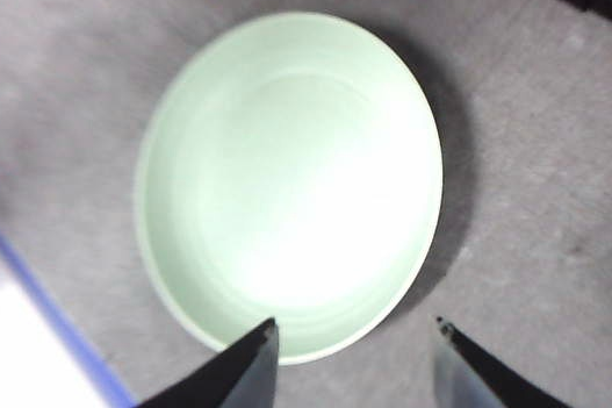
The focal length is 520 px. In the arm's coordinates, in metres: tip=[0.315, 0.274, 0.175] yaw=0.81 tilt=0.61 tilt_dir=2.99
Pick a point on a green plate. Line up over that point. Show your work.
Green plate: pixel (289, 179)
Where the gripper would land: (469, 311)
Offset right in the image ~ -0.108 m
Offset up in the image ~ 0.078 m
Image right, in the arm's axes = (cos(yaw), sin(yaw)) = (cos(0.81), sin(0.81)) = (0.689, 0.724)
Image up, in the arm's axes = (-sin(yaw), cos(yaw)) = (-0.724, 0.689)
Move = offset right * image right + offset up * image up = -0.108 * (0.689, 0.724) + 0.078 * (-0.724, 0.689) = (-0.131, -0.024) m
Goal = tip + move = (0.315, 0.274) + (-0.131, -0.024) = (0.184, 0.250) m
Length of the move = sqrt((-0.131)**2 + (-0.024)**2) = 0.133 m
Lined up before the move (within 0.02 m)? 0.133 >= 0.02, so no
